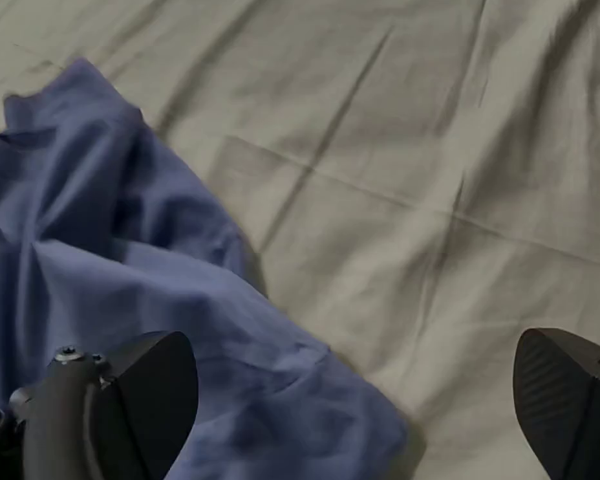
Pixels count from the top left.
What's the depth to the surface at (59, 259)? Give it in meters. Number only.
0.190
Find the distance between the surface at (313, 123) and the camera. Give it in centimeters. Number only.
18.9
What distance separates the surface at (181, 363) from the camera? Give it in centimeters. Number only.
13.2
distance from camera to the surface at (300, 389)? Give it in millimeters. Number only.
130
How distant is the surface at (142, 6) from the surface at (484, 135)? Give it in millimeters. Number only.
285
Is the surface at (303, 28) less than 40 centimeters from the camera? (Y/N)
Y
